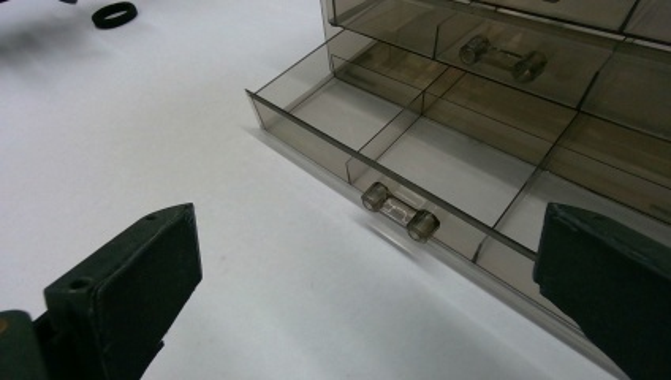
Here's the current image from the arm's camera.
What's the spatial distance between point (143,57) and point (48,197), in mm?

155 mm

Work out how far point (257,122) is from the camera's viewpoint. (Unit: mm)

225 mm

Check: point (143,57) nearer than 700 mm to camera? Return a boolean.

true

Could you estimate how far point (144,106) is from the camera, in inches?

9.9 in

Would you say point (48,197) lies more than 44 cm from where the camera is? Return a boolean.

false

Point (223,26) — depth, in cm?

32.1 cm

